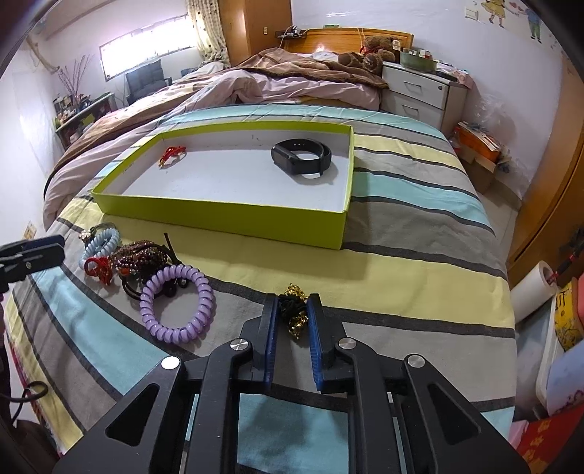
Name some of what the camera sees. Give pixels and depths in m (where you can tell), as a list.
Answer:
- yellow-green tray (226, 219): 0.153 m
- unmade bed (256, 84): 0.731 m
- purple coil band (177, 303)
- white nightstand (420, 91): 0.789 m
- black wristband (301, 157)
- small gold-and-black trinket (294, 310): 0.119 m

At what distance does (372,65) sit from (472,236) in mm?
1255

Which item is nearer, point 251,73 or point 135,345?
point 135,345

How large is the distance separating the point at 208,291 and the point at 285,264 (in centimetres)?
5.3

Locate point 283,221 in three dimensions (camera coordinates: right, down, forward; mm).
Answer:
(-4, -15, 142)

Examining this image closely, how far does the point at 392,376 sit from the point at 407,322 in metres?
0.062

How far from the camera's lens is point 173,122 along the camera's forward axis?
0.399 meters

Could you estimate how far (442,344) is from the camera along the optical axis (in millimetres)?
101

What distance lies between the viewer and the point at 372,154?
0.774 ft

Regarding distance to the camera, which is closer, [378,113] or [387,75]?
[378,113]

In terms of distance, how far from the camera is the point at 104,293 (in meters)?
0.137

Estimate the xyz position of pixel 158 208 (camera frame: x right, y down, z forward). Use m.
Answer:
(-0.110, -0.030, 0.163)

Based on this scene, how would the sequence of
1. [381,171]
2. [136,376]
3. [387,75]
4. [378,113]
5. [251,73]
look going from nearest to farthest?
[136,376] < [381,171] < [378,113] < [251,73] < [387,75]

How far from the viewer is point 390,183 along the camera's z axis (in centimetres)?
19.7

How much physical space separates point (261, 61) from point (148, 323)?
2220 millimetres

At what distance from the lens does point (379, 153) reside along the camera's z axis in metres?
0.238

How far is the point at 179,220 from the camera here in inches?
6.67

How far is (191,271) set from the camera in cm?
13.8
